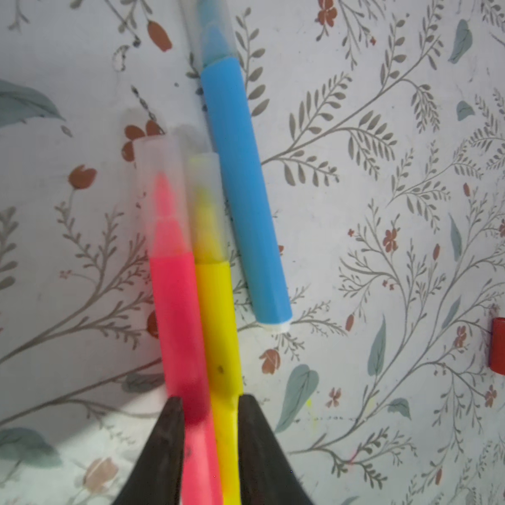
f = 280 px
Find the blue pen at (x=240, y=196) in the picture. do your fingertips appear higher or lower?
The fingertips are lower in the picture.

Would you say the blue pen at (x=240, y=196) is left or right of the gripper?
I'm going with right.

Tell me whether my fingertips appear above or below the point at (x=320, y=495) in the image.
In the image, the fingertips are above the point at (x=320, y=495).

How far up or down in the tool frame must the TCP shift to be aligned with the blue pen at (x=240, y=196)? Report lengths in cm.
You'd move 5.6 cm up.

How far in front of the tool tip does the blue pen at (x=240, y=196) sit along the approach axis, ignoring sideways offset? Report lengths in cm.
The blue pen at (x=240, y=196): 4.3 cm.

